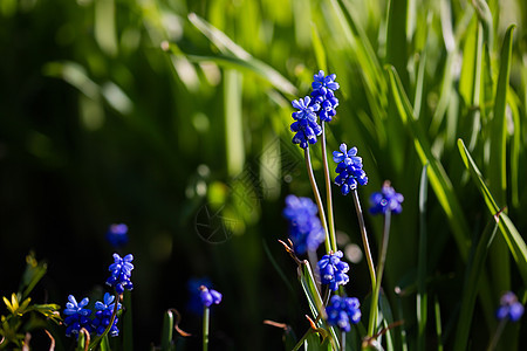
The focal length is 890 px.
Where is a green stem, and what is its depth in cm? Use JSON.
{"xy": [328, 191], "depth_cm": 43.5}
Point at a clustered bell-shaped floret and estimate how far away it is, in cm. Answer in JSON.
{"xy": [303, 224], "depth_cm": 41.5}
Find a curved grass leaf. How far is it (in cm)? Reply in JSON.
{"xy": [238, 55], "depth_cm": 57.3}
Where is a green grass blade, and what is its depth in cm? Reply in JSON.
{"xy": [435, 165], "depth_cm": 51.1}
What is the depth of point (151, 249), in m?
0.721
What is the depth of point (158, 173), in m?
0.731
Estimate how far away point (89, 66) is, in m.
0.739
